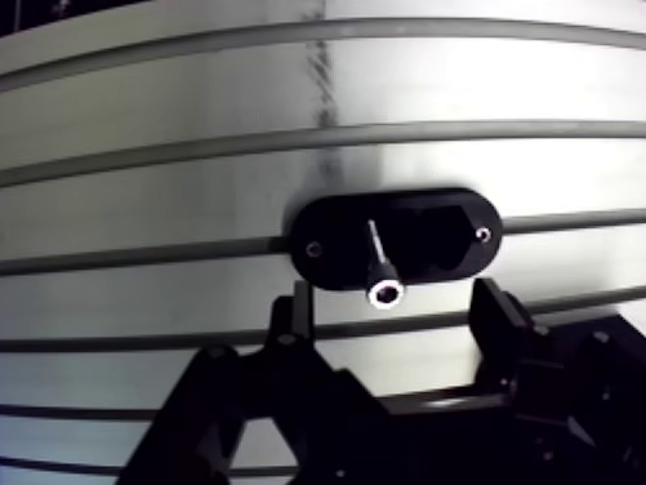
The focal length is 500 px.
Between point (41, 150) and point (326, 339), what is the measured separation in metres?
0.179

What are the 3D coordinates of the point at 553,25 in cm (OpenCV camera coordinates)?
(11.7, -11.0, 21.4)

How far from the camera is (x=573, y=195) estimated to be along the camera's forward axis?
0.240 meters

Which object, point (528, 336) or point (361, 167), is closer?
point (528, 336)

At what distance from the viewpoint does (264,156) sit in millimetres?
226

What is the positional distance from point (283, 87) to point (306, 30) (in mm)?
29

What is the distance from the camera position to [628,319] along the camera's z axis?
26.8cm

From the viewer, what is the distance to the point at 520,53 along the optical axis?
0.215 metres

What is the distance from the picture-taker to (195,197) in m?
0.230

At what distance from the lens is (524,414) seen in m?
0.093

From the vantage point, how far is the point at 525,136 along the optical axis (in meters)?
0.234

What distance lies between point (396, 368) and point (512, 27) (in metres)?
0.191

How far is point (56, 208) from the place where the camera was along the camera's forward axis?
0.745ft

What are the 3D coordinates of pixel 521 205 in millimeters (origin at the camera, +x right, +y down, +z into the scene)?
(102, -19, 240)

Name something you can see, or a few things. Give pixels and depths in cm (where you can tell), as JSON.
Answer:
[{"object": "black oval holder", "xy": [390, 241]}, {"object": "silvery bolt", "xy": [381, 287], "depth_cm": 18.9}]

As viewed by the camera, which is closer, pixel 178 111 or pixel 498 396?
pixel 178 111

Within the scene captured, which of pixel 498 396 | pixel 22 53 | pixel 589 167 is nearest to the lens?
pixel 22 53

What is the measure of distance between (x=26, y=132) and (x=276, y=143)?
0.129m
